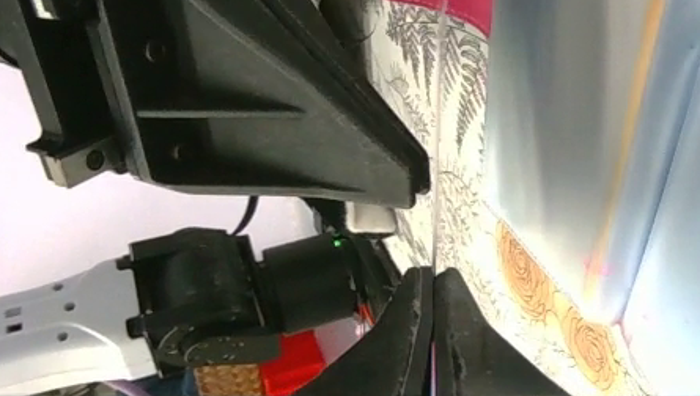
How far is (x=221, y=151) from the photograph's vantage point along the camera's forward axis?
0.20 m

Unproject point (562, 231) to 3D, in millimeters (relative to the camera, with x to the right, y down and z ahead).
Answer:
(54, 9, 169)

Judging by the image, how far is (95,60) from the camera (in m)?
0.20

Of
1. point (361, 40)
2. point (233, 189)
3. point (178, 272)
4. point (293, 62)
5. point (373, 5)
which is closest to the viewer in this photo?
point (293, 62)

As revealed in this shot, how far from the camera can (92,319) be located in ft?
1.38

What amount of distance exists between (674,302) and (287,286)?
13.46 inches

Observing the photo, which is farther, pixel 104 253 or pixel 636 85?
pixel 104 253

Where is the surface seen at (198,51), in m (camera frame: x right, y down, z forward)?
(-0.040, -0.040, 0.191)

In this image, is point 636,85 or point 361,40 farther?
point 361,40

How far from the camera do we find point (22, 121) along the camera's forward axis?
663 millimetres

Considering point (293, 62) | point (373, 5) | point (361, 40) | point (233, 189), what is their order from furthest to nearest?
point (361, 40), point (373, 5), point (233, 189), point (293, 62)

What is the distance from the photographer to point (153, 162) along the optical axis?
20.1cm

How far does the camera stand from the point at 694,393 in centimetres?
13.4

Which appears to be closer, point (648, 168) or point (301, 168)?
point (648, 168)

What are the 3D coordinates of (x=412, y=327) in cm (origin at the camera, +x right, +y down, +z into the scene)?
(1.0, 2.0, 10.3)

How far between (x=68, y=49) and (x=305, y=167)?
0.238ft

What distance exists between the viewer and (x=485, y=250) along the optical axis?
265mm

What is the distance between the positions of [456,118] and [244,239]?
249 millimetres

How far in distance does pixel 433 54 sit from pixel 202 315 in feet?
0.77

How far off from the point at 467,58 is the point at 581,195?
0.10m

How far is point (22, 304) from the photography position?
42.5 cm

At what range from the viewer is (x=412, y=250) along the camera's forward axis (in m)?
0.36

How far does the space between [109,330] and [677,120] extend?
369 millimetres
